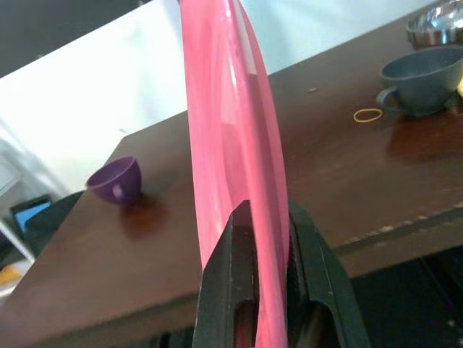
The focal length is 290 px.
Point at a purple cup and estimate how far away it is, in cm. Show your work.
Position in the image: (116, 183)
Endpoints: (96, 194), (140, 173)
Apparent span = √((140 - 96)² + (194 - 173)²) = 49 px
True span ≈ 7.6 cm
Distance from the camera = focal length · true span / apparent span = 290 · 7.6 / 49 = 45.0 cm
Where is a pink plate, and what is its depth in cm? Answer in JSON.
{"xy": [244, 106], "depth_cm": 6.6}
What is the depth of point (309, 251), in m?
0.073
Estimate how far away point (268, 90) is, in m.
0.084
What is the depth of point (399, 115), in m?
0.396
